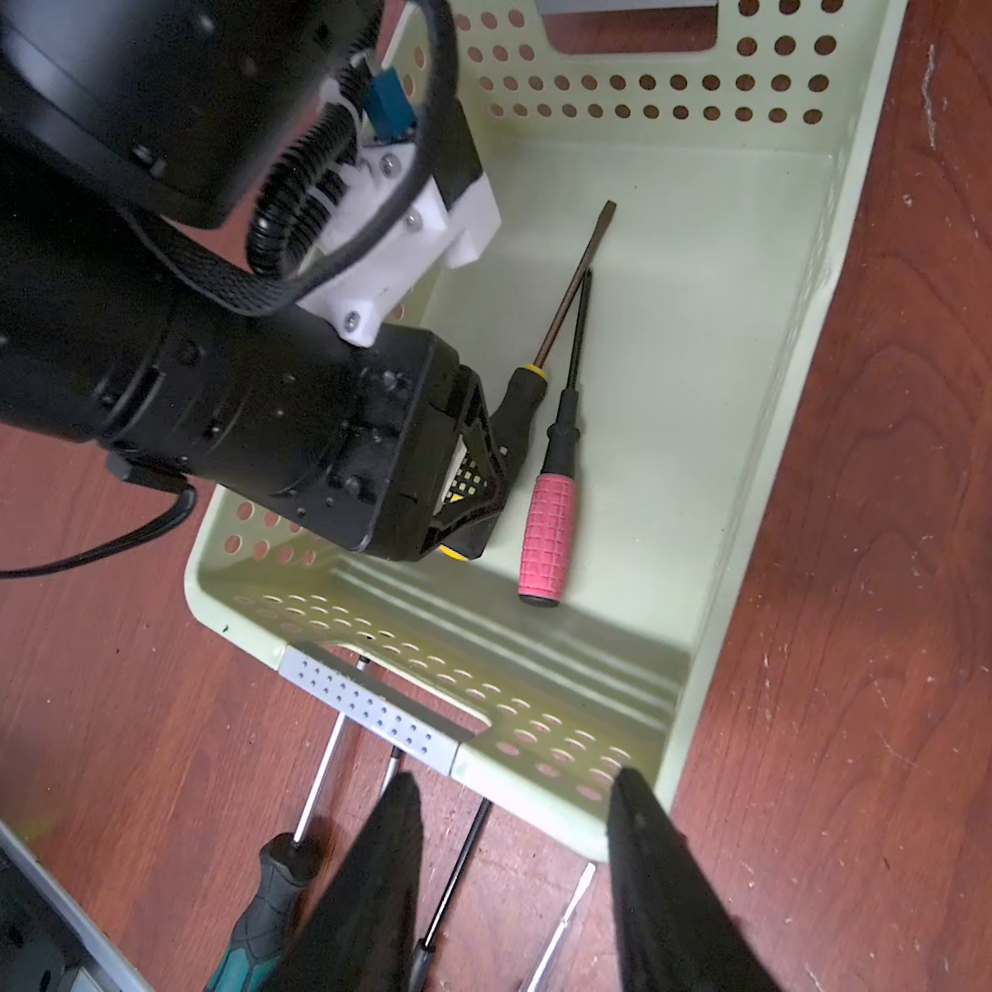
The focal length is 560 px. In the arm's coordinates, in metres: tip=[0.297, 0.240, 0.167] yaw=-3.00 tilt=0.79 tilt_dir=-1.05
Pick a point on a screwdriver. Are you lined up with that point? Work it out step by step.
Screwdriver: at (554, 504)
Spot straight below the gripper: (653, 712)
Offset right in the image ≈ -0.038 m
Offset up in the image ≈ 0.083 m
Image right, in the arm's axes = (cos(yaw), sin(yaw)) = (cos(-3.00), sin(-3.00)) = (-0.990, -0.141)
Image up, in the arm's axes = (-sin(yaw), cos(yaw)) = (0.141, -0.990)
Move = offset right × image right + offset up × image up = -0.038 × (-0.990, -0.141) + 0.083 × (0.141, -0.990) = (0.049, -0.077) m
Target = tip + move = (0.297, 0.240) + (0.049, -0.077) = (0.346, 0.163) m
Length of the move = √(0.049² + (-0.077)²) = 0.091 m
Lined up (within 0.02 m)? 0.091 ≥ 0.02, so no
